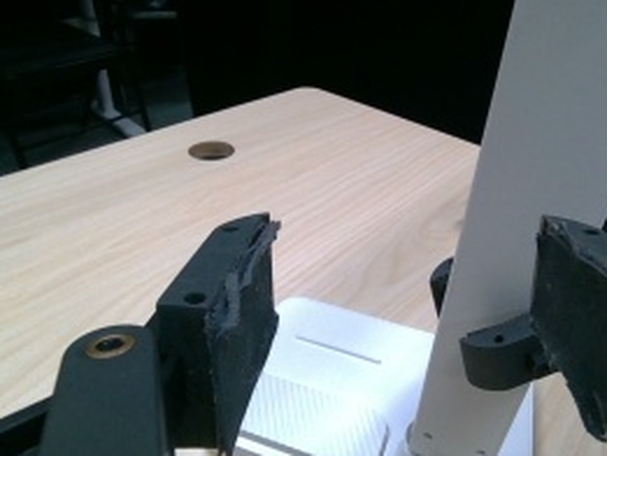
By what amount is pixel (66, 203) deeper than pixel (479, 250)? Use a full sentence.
Relative to the camera, pixel (66, 203) is deeper than pixel (479, 250) by 0.307 m.
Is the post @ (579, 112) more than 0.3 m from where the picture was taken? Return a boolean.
False
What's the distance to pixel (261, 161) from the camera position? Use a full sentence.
The photo places pixel (261, 161) at a depth of 0.549 m.
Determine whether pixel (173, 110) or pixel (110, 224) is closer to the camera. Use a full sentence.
Measured from the camera, the closer of pixel (173, 110) and pixel (110, 224) is pixel (110, 224).
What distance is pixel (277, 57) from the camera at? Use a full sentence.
Relative to the camera, pixel (277, 57) sits at a depth of 1.465 m.
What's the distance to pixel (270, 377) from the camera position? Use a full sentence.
Looking through the camera, pixel (270, 377) is about 0.290 m away.
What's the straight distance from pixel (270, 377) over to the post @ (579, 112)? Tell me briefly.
Straight-line distance, pixel (270, 377) to the post @ (579, 112): 0.219 m.
